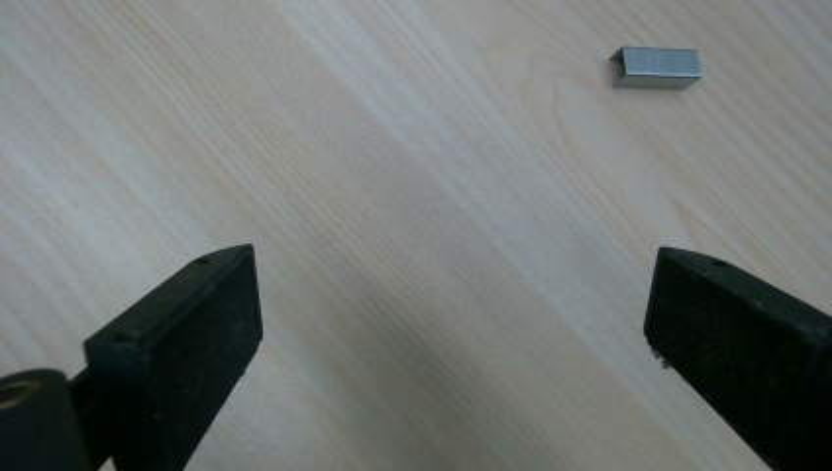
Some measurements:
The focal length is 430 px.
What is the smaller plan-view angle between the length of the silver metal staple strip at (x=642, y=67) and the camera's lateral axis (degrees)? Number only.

2

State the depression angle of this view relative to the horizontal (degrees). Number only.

77

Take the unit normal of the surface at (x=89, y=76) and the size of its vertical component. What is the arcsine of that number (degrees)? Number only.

90

